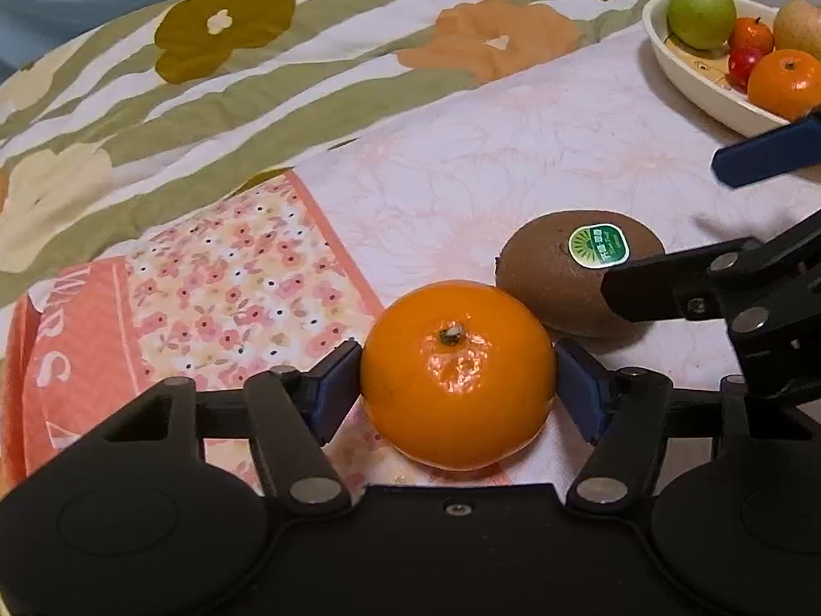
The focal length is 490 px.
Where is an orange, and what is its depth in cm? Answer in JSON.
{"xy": [458, 363], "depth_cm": 12.6}
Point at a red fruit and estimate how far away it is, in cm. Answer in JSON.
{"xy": [740, 60], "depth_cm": 27.4}
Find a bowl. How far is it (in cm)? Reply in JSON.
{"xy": [696, 75], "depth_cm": 24.3}
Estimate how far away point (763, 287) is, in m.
0.084
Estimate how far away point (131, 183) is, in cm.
52.4
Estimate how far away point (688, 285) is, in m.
0.109
